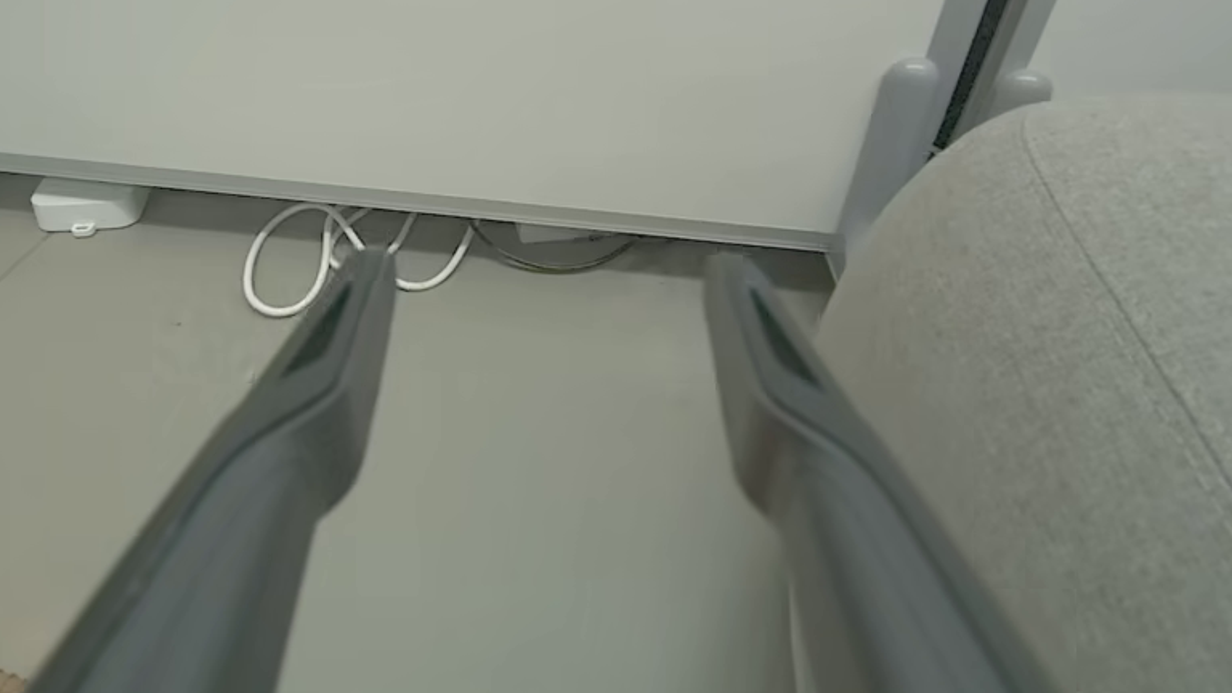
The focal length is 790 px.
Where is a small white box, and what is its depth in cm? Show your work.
Pixel: (87, 204)
Endpoints: (32, 204), (142, 214)
Apparent size = sqrt((142 - 32)**2 + (214 - 204)**2) = 110 px
Actual size ~ 9.9 cm
Depth = focal length * actual size / apparent size = 790 * 9.9 / 110 = 71.1 cm
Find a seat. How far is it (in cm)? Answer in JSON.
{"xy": [1219, 385], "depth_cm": 17.9}
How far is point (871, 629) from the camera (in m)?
0.060
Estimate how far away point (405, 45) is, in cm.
60.2
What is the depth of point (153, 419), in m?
0.575
